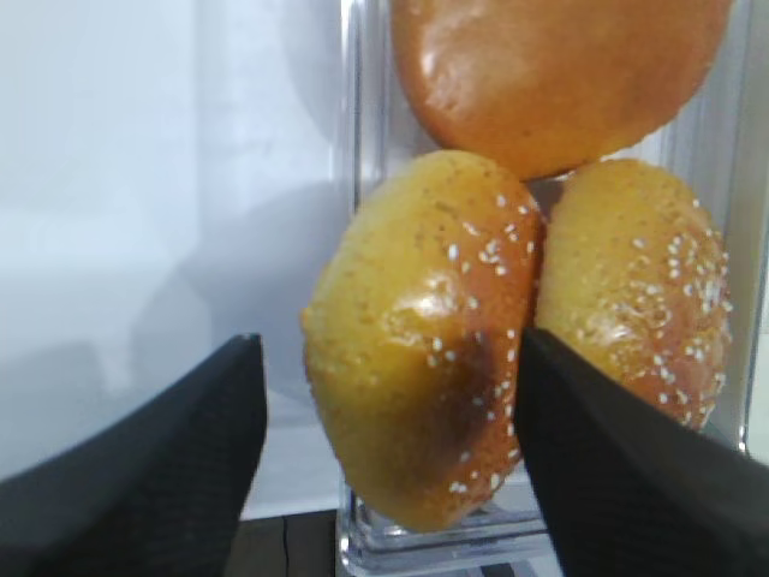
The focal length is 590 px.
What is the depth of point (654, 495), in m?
0.065
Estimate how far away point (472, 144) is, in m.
0.160
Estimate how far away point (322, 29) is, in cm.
17.2
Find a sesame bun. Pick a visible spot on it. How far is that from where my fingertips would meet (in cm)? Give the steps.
Where the fingertips would meet: pixel (390, 398), depth ~ 12.1 cm
Sesame bun: pixel (421, 338), depth ~ 11.8 cm
Ahead = object depth - fingertip depth = 11.8 - 12.1 = -0.3 cm
Right of the fingertips ~ 0.6 cm
Down from the fingertips ~ -1.3 cm
Distance = sqrt(ahead**2 + right**2 + down**2) = sqrt((-0.3)**2 + 0.6**2 + (-1.3)**2) = 1.5 cm
